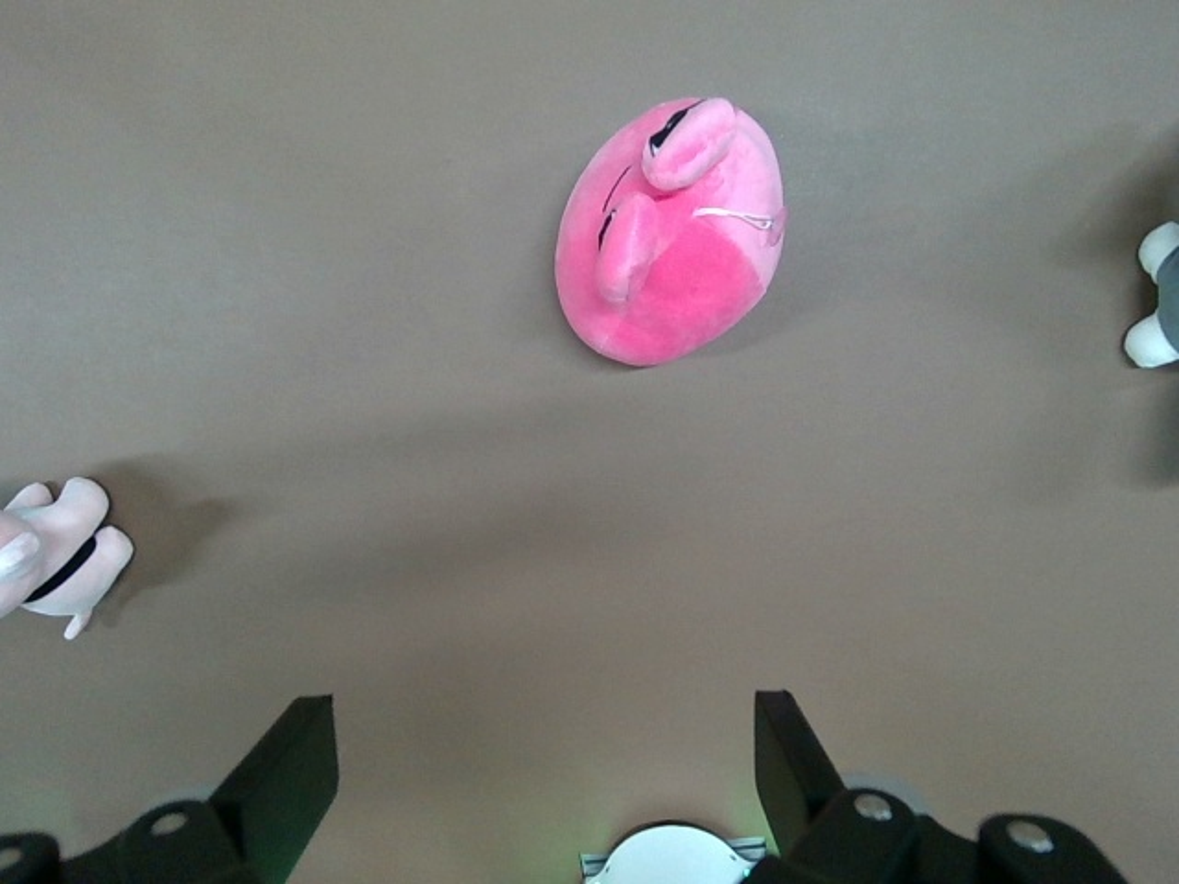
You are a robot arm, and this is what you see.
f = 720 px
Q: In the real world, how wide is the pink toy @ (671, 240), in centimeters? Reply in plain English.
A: The width across the pink toy @ (671, 240) works out to 17.9 centimeters.
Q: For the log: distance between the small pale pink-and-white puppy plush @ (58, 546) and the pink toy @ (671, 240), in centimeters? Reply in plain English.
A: The Euclidean distance from the small pale pink-and-white puppy plush @ (58, 546) to the pink toy @ (671, 240) measures 56.1 centimeters.
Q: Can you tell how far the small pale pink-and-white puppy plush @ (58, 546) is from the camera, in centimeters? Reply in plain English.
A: The camera sees the small pale pink-and-white puppy plush @ (58, 546) at a depth of 59.1 centimeters.
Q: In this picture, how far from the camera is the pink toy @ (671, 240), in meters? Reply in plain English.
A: From the lens, the pink toy @ (671, 240) is about 0.441 meters away.
